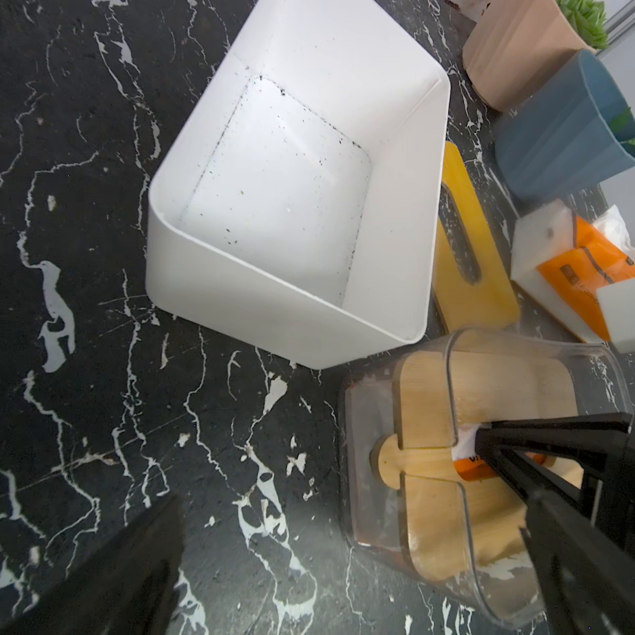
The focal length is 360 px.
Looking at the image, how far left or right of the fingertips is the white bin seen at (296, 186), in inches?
Left 2.0in.
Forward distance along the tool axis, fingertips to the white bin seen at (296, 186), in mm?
220mm.
